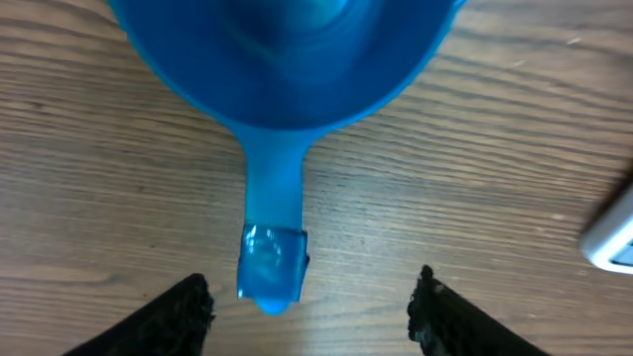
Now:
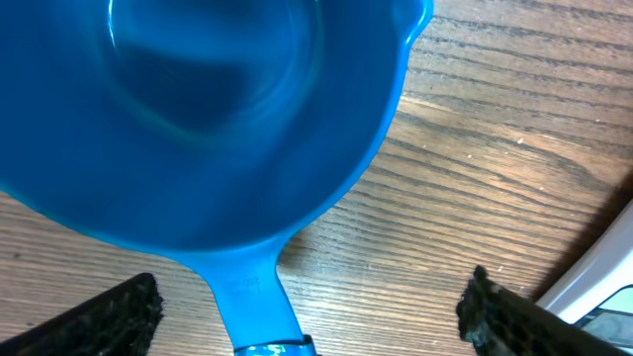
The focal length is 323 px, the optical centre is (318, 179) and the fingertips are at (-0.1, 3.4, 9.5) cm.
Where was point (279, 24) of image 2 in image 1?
out of view
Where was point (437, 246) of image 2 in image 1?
[492, 160]
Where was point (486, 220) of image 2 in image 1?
[542, 129]
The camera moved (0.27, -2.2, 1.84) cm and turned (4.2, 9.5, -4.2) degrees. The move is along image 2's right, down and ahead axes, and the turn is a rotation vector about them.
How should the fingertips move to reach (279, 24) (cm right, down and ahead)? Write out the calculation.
In image 1: out of view, so can't triangulate
Estimated depth ≈ 9.7 cm
Right of the camera = (x - centre x) × depth / focal length = (279 - 318) × 9.7 / 323 = -1.2 cm
Down from the camera = (y - centre y) × depth / focal length = (24 - 179) × 9.7 / 323 = -4.7 cm
From the fingertips = (right, down, depth) - fingertips = (-1.2, -4.7, 9.7) - (-0.1, 3.4, 9.5) = (-1.1, -8.1, 0.2) cm
Is that point where the fingertips would close? no
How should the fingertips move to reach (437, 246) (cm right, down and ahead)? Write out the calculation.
In image 1: (492, 160)
Lens distortion: small
Without the rotation = (492, 160) rotated by (-4.2, -9.5, 4.2) degrees = (428, 194)
Disparity in y = 194 - 246 = -52 px
Pixels from centre = 194 - 179 = 15 px
Depth = (focal length × move down - pixels from centre × move ahead) / disparity = (323 × (-2.2) - 15 × 1.84) / (-52) = (-710.6 - 27.6) / (-52) = -738.2 / (-52) = 14.2 cm
Right of the camera = (x - centre x) × depth / focal length = (437 - 318) × 14.2 / 323 = 5.2 cm
Down from the camera = (y - centre y) × depth / focal length = (246 - 179) × 14.2 / 323 = 2.9 cm
From the fingertips = (right, down, depth) - fingertips = (5.2, 2.9, 14.2) - (-0.1, 3.4, 9.5) = (5.3, -0.5, 4.7) cm
Is that point where the fingertips would close? no
